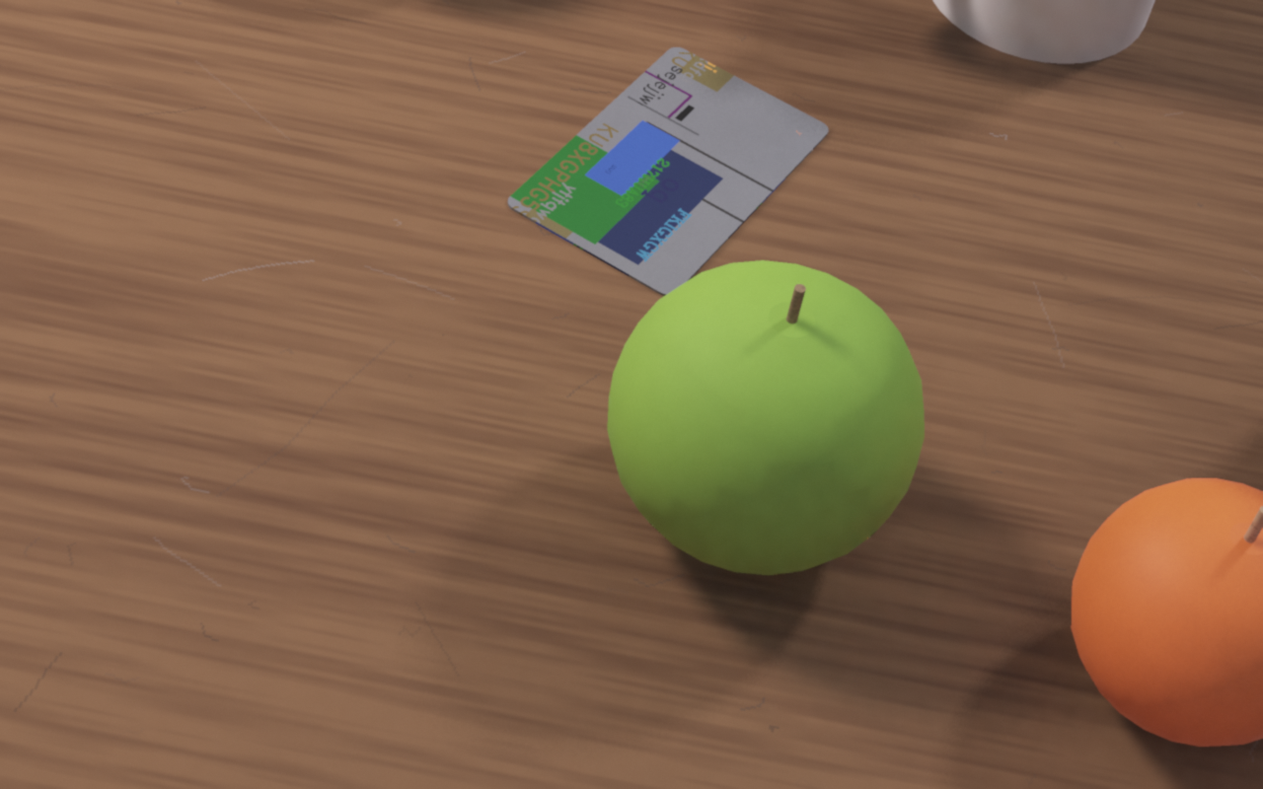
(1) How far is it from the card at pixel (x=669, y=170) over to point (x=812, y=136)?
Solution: 4.5 centimeters.
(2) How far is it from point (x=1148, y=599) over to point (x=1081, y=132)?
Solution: 20.6 centimeters.
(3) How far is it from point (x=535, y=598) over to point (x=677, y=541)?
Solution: 3.7 centimeters.
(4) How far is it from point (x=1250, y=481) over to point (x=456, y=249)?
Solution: 21.3 centimeters.
